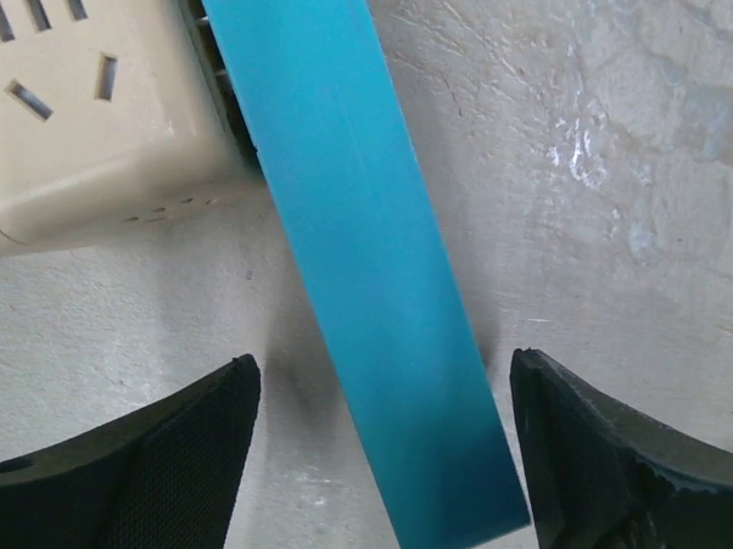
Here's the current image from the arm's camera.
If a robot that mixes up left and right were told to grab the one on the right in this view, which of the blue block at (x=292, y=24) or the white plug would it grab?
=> the white plug
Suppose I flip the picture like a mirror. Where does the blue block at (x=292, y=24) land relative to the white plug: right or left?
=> left
